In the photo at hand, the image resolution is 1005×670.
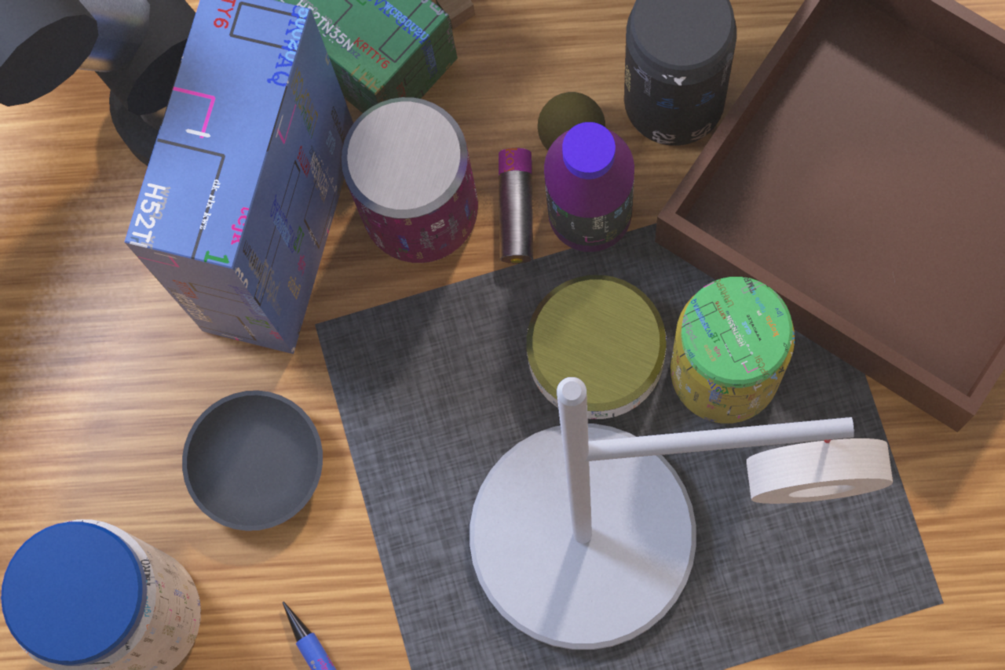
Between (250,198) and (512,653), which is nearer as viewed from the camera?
(250,198)

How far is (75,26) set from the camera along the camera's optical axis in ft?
3.326

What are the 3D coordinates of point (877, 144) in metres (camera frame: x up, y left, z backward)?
(0.120, -0.237, -1.257)

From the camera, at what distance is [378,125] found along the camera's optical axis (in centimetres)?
116.3

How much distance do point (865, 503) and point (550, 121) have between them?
0.998ft

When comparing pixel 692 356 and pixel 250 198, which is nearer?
pixel 250 198

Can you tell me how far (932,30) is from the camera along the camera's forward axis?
125.6cm

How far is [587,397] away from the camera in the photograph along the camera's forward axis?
3.928ft

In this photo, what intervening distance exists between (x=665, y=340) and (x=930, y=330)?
16.7 centimetres

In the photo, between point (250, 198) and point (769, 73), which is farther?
point (769, 73)

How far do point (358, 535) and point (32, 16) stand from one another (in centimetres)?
39.1

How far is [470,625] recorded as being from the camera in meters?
1.205

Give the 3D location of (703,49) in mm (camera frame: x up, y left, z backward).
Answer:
(163, -115, -1135)

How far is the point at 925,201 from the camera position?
1247 millimetres

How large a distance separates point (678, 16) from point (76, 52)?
341 millimetres

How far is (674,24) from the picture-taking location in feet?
3.737

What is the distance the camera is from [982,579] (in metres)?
1.197
